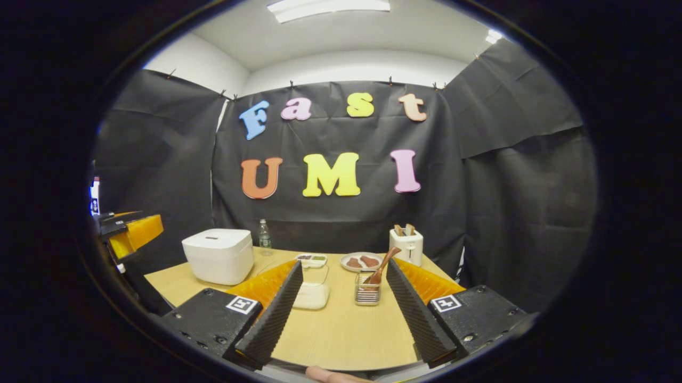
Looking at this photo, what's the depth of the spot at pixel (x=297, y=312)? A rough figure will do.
347 mm.
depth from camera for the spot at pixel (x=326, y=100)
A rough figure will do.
1097 mm.
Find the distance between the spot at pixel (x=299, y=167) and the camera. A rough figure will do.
1071 mm.
